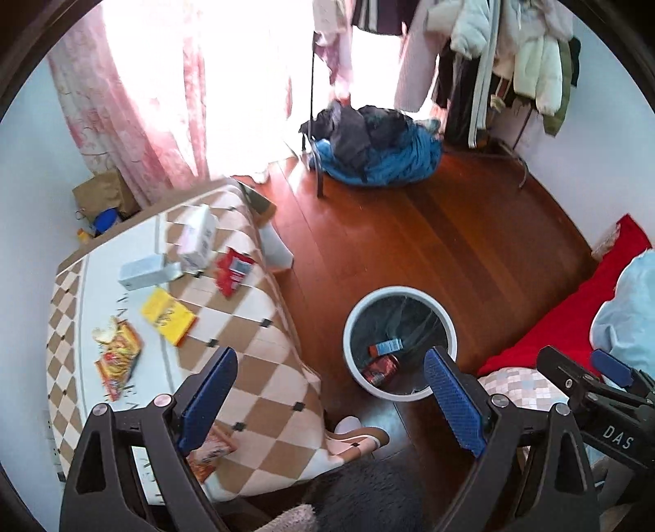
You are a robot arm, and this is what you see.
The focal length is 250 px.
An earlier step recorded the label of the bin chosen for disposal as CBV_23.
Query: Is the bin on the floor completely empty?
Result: No, it is not.
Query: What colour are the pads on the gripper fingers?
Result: Blue.
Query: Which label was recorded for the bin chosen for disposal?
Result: CBV_23.
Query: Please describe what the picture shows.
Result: A robot's grippers are seen in a room with a table covered by a checked cloth and holding several packages, a bin on a wooden floor, clothes hanging on a rack, and cushions to the right.
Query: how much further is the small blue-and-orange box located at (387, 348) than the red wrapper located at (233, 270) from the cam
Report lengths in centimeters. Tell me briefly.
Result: 34.9 cm more distance.
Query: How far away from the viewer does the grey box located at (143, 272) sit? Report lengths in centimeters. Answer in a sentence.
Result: It's roughly 33.1 cm from the lens.
